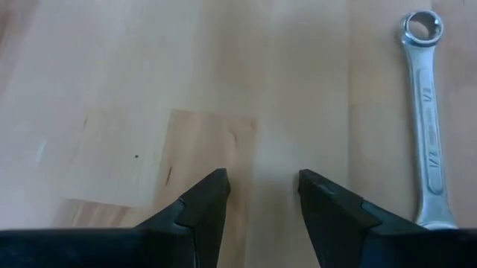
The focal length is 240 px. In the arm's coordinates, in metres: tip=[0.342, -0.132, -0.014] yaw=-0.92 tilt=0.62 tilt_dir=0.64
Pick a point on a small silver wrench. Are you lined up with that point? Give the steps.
Small silver wrench: pixel (434, 218)
Where the gripper would land if it went straight down: (262, 178)
Offset right in the picture ≈ 0.064 m
Offset up in the picture ≈ -0.018 m
Picture right, in the arm's axes = (cos(yaw), sin(yaw)) = (cos(-0.92), sin(-0.92)) = (0.606, -0.796)
Picture up, in the arm's axes = (-sin(yaw), cos(yaw)) = (0.796, 0.606)
Move = offset right * picture right + offset up * picture up = 0.064 * (0.606, -0.796) + (-0.018) * (0.796, 0.606) = (0.024, -0.062) m
Target = tip + move = (0.342, -0.132) + (0.024, -0.062) = (0.366, -0.194) m
Distance to move = sqrt(0.024^2 + (-0.062)^2) = 0.066 m
Lined up (within 0.02 m)? 0.066 >= 0.02, so no
